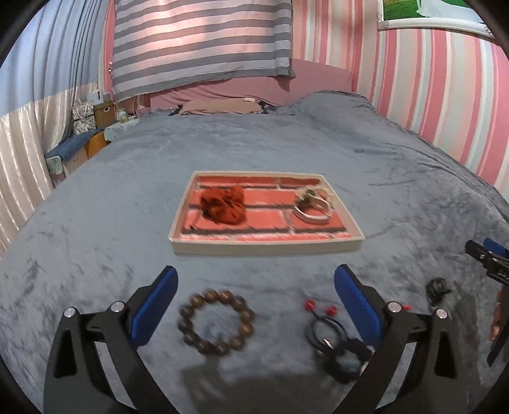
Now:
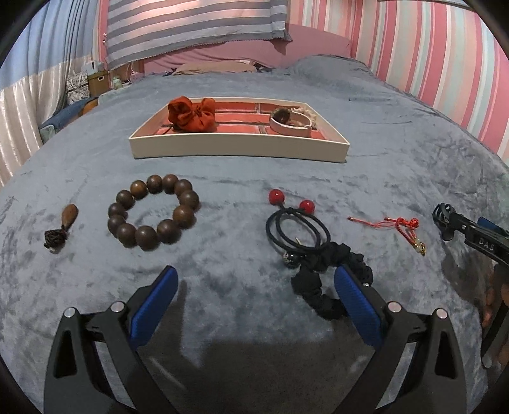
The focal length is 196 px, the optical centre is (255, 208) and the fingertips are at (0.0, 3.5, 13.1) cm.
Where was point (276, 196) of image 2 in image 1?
[309, 305]
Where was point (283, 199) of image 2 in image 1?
[314, 306]
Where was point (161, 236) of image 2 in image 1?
[233, 348]
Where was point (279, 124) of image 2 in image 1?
[302, 213]
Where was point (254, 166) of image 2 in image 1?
[288, 270]
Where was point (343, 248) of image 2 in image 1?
[358, 342]
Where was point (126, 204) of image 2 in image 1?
[189, 315]
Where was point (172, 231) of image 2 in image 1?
[241, 344]
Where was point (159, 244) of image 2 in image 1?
[231, 351]
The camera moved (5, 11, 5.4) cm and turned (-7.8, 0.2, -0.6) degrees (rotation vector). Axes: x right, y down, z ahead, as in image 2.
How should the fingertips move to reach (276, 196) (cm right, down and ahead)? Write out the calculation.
Same point in image 1: (309, 305)
Lens distortion: too large to triangulate
Depth by eye ≈ 19.0 cm
Right of the camera = (x - centre x) × depth / focal length = (276 - 255) × 19.0 / 196 = 2.0 cm
Down from the camera = (y - centre y) × depth / focal length = (196 - 208) × 19.0 / 196 = -1.2 cm
Offset = (right, down, depth) - fingertips = (2.0, -1.2, 19.0) - (0.0, 3.5, 13.1) = (2.0, -4.7, 5.9) cm
Between the fingers? no
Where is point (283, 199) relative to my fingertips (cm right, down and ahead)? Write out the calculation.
Same point in image 1: (314, 306)
Lens distortion: too large to triangulate
Depth by eye ≈ 19.3 cm
Right of the camera = (x - centre x) × depth / focal length = (283 - 255) × 19.3 / 196 = 2.8 cm
Down from the camera = (y - centre y) × depth / focal length = (199 - 208) × 19.3 / 196 = -0.9 cm
Offset = (right, down, depth) - fingertips = (2.8, -0.9, 19.3) - (0.0, 3.5, 13.1) = (2.8, -4.4, 6.2) cm
Between the fingers? no
